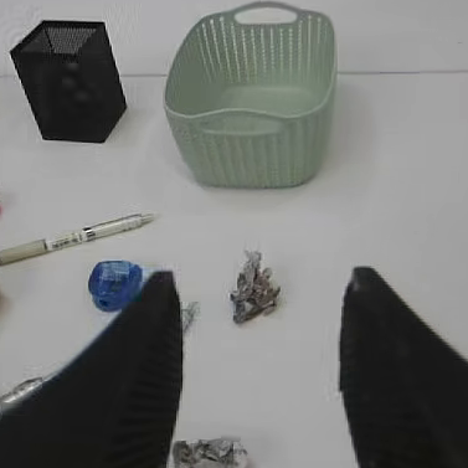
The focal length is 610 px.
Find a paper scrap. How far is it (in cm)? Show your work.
Location: (255, 289)
Endpoints: (255, 252), (255, 317)
Size in the image = 317 - 252 = 65 px
Real size ≈ 4.8 cm
Depth = focal length · real size / size in the image = 610 · 4.8 / 65 = 45.0 cm
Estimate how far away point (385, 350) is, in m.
0.088
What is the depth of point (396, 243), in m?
0.506
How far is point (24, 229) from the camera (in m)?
0.557
